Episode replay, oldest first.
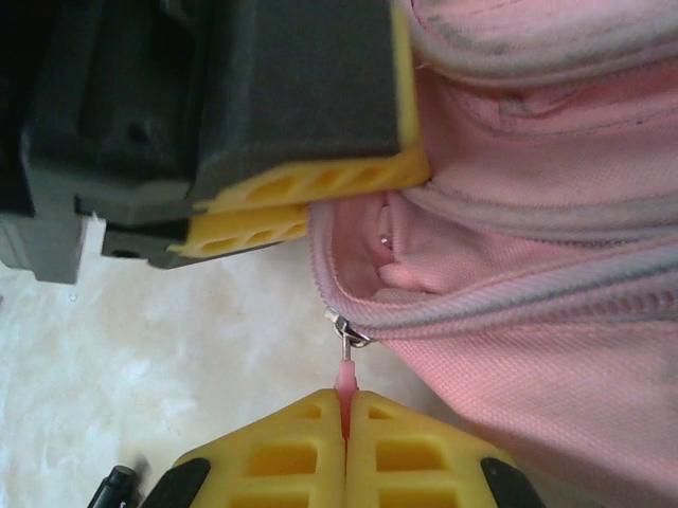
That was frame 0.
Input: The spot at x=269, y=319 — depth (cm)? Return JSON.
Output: {"estimate_cm": 14.5}
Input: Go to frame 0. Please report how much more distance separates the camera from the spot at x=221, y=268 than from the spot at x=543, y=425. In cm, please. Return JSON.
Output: {"estimate_cm": 8.9}
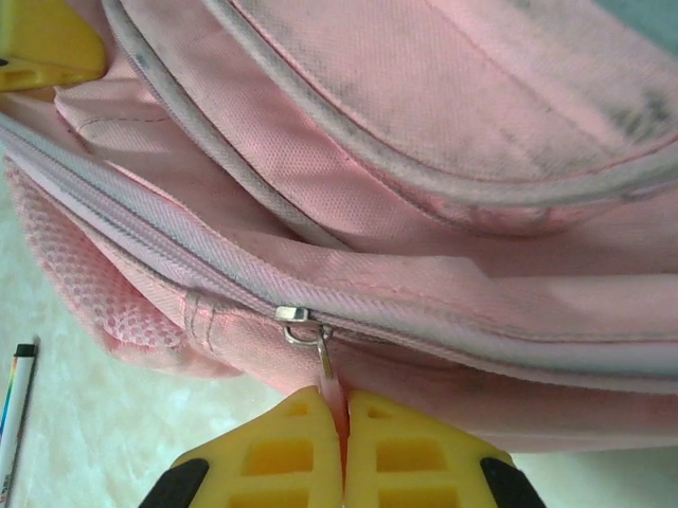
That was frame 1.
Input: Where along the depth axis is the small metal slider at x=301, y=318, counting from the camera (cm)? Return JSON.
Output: {"estimate_cm": 8.7}
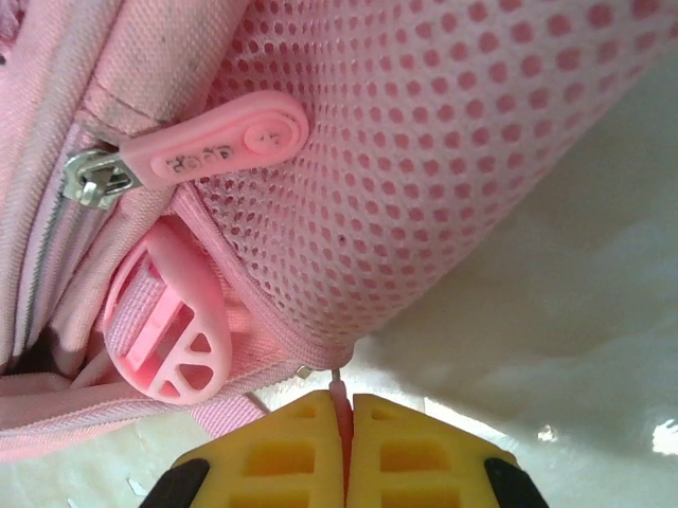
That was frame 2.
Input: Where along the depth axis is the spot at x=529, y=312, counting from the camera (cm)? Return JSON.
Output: {"estimate_cm": 8.7}
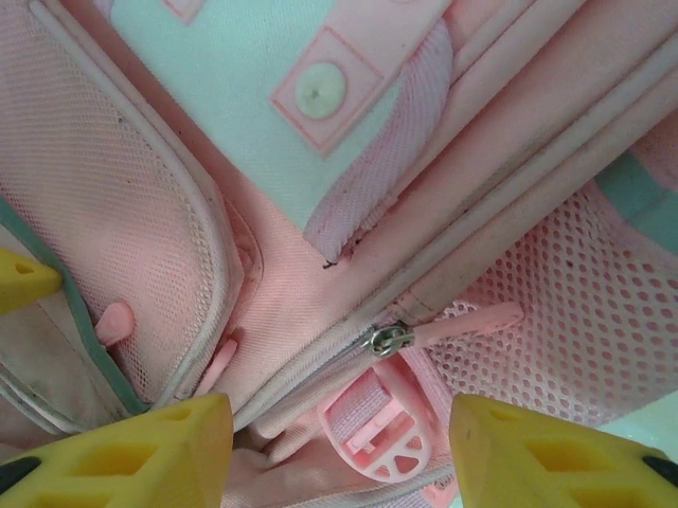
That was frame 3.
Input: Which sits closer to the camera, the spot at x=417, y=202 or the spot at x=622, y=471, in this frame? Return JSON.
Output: {"estimate": "spot at x=622, y=471"}
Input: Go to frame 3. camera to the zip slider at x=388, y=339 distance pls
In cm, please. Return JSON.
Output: {"estimate_cm": 11.3}
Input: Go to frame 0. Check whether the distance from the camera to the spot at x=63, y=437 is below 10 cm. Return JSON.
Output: {"estimate": false}
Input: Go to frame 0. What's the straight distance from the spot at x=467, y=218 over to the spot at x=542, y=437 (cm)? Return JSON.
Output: {"estimate_cm": 4.8}
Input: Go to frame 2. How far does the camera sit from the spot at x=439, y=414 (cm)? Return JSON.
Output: {"estimate_cm": 10.1}
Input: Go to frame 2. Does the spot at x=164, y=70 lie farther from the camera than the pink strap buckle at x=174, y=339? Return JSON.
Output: {"estimate": false}
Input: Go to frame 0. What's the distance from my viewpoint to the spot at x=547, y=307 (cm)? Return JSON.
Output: {"estimate_cm": 7.7}
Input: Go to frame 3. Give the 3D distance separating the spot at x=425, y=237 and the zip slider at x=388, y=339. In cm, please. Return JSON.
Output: {"estimate_cm": 3.1}
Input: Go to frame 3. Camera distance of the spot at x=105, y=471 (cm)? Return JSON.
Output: {"estimate_cm": 7.0}
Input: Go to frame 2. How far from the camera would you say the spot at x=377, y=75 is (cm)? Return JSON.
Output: {"estimate_cm": 6.0}
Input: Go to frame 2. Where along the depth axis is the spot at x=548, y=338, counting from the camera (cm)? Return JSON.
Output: {"estimate_cm": 8.7}
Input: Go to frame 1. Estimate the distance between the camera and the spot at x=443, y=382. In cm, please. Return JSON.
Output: {"estimate_cm": 9.3}
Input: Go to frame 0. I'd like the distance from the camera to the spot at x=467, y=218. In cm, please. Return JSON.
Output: {"estimate_cm": 9.6}
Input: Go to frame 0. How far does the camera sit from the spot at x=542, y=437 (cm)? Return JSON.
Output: {"estimate_cm": 8.0}
